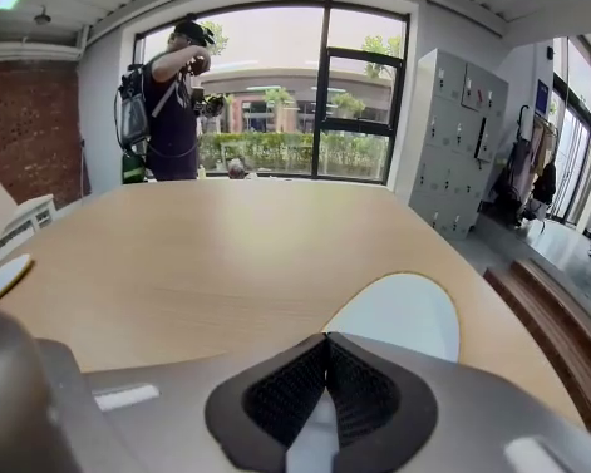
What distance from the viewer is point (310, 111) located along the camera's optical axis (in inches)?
71.25

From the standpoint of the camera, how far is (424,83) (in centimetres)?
107.0

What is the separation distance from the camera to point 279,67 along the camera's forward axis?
1620 mm

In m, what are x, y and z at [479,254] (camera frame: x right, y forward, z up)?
(1.754, 1.266, -0.172)

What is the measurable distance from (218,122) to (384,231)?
2429mm

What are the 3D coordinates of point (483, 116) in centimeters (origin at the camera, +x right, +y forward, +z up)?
(154.8, 93.3, 107.0)

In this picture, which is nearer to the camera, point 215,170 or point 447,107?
point 447,107

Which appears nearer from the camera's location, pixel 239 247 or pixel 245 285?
pixel 245 285

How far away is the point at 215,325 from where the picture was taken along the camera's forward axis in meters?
0.13

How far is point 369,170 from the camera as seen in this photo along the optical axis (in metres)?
2.04

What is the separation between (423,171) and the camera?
1.30 m

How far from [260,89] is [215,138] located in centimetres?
77.4

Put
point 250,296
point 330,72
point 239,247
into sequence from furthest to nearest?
1. point 330,72
2. point 239,247
3. point 250,296

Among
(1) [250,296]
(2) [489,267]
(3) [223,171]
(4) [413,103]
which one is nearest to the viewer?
(1) [250,296]

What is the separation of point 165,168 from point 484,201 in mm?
2949

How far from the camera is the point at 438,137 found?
114.3 cm

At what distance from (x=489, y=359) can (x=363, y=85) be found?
2.34 metres

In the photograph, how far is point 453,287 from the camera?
0.15 m

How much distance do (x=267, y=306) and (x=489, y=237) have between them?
2.49m

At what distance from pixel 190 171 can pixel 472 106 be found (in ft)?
6.99

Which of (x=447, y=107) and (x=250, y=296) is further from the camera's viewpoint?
(x=447, y=107)

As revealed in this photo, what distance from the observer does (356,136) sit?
6.131 feet

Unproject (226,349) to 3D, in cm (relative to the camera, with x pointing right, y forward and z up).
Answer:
(-4.9, 11.5, -7.5)
